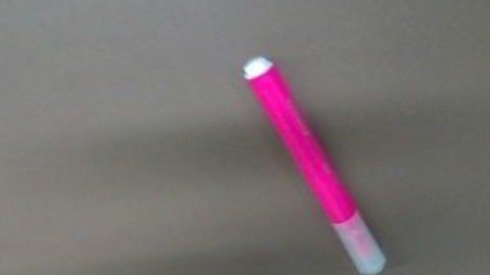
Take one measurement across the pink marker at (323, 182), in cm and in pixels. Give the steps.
True span ~ 13.6 cm
Opposite edges: (252, 59), (376, 273)
Span in the image = sqrt((376 - 252)**2 + (273 - 59)**2) = 247 px
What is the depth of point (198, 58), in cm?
30.2
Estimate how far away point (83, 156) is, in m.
0.32
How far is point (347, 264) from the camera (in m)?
0.33
